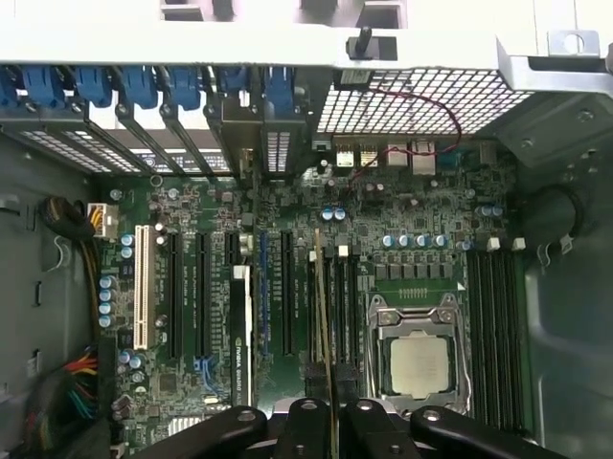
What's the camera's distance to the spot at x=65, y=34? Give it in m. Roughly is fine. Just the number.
0.13
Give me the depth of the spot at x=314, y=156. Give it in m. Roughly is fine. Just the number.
0.28
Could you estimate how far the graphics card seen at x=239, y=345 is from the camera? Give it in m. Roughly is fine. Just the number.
0.21
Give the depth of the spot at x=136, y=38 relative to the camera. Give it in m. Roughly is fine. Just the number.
0.14
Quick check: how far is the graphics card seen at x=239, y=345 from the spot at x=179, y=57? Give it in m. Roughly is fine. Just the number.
0.15
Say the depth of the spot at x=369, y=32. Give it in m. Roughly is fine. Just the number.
0.14
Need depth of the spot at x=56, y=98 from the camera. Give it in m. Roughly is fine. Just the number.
0.16
